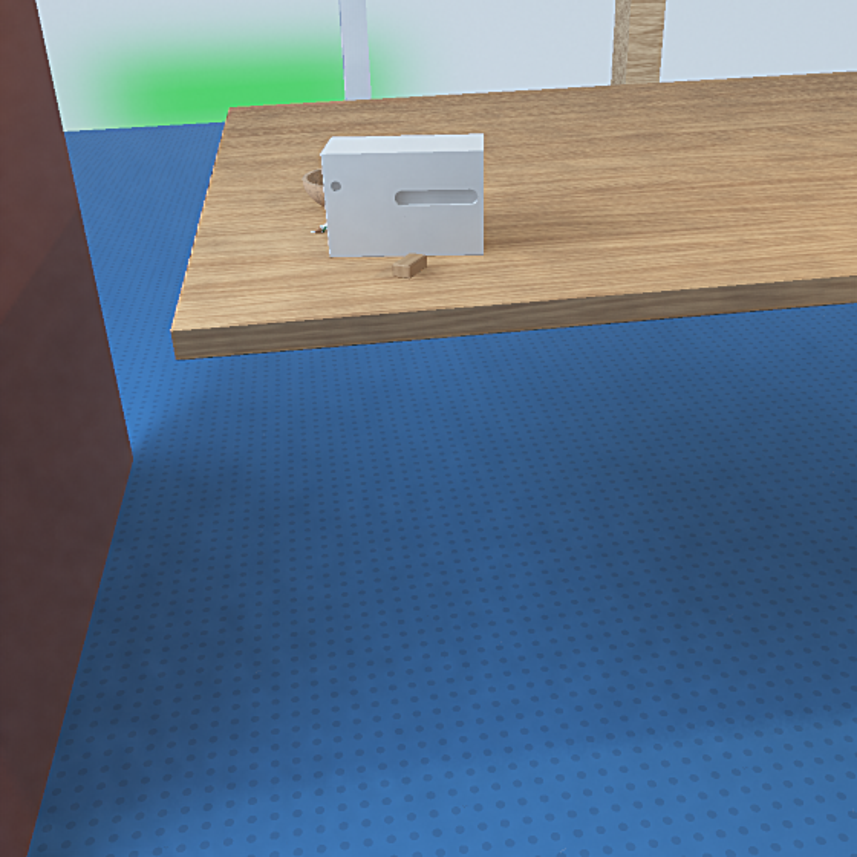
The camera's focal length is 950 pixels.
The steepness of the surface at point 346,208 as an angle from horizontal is 90°.
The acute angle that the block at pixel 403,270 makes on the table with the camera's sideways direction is 63°.
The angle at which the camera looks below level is 29°.
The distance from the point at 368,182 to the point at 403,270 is 3.8 in.
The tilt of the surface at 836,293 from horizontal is 90°.
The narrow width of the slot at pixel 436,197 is 0.6 in.
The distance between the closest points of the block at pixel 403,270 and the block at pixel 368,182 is 1.0 in.
